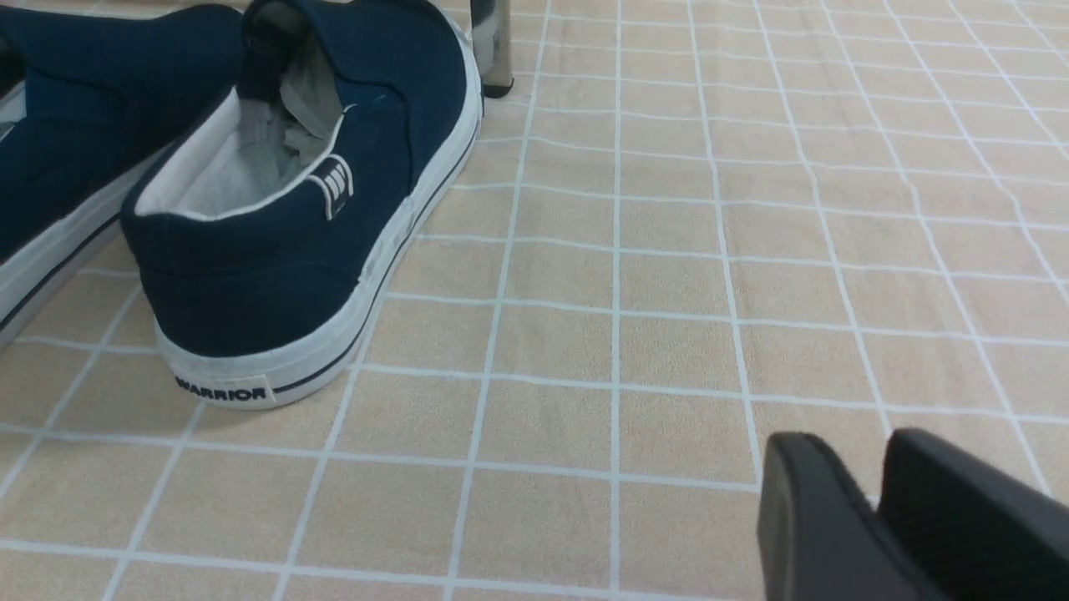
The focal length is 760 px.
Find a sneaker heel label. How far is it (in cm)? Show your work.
Position in the image: (243, 391)
Edge pixels: (185, 390), (271, 390)
Apparent size = 271 − 185 = 86 px
Actual size ≈ 2.9 cm
Depth = focal length × actual size / apparent size = 760 × 2.9 / 86 = 25.6 cm
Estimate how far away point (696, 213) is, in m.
0.353
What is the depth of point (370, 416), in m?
0.263
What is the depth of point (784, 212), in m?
0.355
